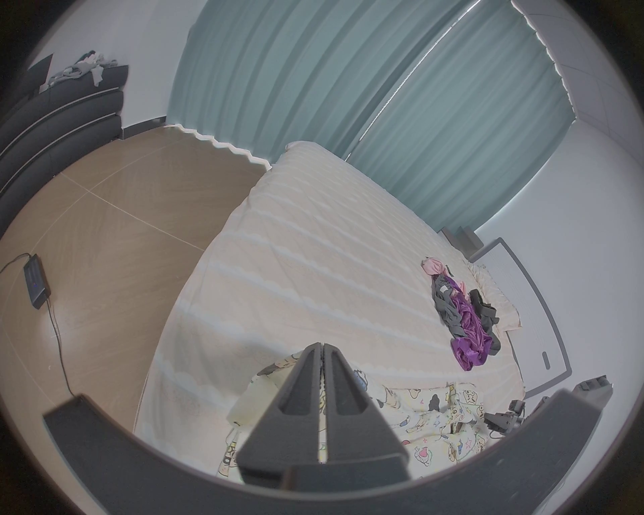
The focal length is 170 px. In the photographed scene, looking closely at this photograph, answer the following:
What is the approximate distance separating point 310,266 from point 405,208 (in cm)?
106.2

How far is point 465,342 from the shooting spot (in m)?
0.402

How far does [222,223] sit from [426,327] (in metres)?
0.928

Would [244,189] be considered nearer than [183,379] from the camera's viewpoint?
No

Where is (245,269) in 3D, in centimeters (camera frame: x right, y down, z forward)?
(-11.2, 1.8, 24.2)

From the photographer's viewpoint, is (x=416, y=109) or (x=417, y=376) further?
(x=416, y=109)

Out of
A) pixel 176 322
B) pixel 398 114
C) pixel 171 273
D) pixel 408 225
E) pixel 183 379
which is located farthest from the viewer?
pixel 398 114

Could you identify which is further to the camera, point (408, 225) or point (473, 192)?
point (473, 192)

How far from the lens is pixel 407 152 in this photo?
3.852 feet

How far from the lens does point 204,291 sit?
0.653ft

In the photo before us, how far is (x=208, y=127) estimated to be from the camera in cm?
110.5

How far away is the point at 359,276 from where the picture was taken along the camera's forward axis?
367 mm

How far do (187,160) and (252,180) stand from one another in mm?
490

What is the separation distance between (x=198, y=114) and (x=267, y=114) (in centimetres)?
63.0

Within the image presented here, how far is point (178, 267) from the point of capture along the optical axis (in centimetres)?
54.8

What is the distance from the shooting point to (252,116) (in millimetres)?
1071

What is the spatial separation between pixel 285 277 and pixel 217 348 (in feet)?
0.463

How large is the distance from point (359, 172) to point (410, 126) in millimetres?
629

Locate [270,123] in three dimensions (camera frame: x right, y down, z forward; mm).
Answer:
(-396, -1038, 1119)

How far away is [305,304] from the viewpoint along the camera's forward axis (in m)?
0.257

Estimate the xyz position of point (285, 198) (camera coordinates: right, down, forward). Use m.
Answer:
(-0.088, -0.143, 0.407)

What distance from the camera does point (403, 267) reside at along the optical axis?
1.676 feet

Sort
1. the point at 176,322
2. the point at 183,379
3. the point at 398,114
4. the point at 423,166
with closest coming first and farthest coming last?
the point at 183,379, the point at 176,322, the point at 398,114, the point at 423,166
